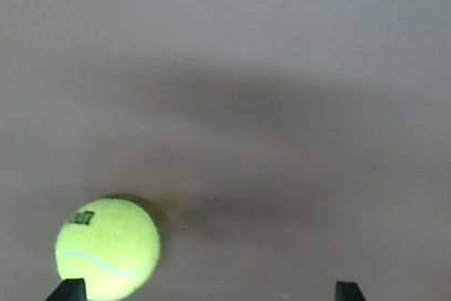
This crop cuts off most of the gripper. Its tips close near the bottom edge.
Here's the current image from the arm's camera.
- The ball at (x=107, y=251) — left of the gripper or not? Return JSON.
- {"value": true}
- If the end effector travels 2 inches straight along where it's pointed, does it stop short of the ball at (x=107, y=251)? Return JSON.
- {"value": true}
